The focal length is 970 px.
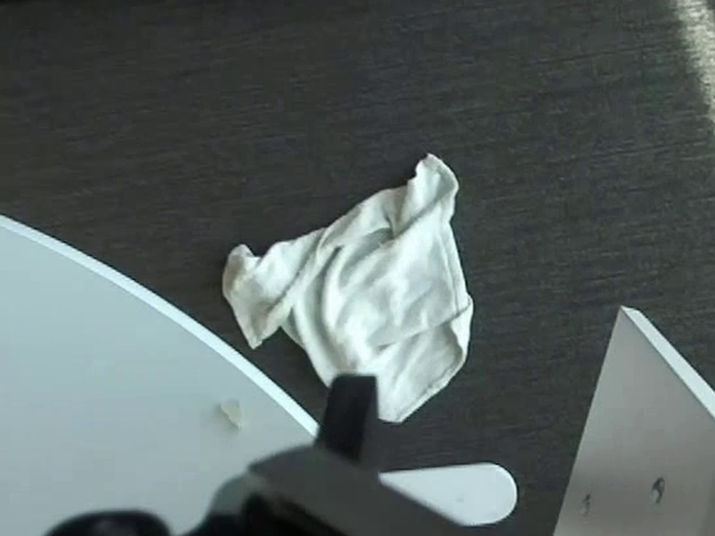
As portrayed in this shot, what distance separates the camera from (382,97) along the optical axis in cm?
135.4

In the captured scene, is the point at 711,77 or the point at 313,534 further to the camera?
the point at 711,77

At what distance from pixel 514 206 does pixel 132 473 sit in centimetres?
89.1

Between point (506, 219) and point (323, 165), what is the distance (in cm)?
27.1

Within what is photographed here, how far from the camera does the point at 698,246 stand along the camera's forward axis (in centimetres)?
134.7

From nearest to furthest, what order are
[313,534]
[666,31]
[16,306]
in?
[313,534] < [16,306] < [666,31]

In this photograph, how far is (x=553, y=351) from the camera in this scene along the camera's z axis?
1.389 m

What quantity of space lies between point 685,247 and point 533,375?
0.942 ft

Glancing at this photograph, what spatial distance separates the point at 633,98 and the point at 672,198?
6.01 inches

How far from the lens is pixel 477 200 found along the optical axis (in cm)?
136.5

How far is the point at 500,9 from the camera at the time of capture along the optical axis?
4.336 ft

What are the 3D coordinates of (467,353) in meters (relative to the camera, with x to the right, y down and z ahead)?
(0.154, 0.119, 1.343)

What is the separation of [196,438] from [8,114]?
3.212 ft

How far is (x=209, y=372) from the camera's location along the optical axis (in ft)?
1.829

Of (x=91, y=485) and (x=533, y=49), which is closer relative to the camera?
(x=91, y=485)

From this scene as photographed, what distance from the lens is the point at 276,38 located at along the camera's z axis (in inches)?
53.29

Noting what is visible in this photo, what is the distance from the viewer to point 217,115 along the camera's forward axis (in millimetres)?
1379

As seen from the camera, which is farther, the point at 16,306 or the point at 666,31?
the point at 666,31

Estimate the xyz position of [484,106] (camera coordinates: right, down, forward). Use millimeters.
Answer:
(178, -226, 1344)

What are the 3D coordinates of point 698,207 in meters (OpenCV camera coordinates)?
(0.486, -0.086, 1.339)

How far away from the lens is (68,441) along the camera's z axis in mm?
570

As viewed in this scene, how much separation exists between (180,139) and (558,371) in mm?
632

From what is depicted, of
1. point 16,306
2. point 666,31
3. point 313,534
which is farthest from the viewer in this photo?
point 666,31
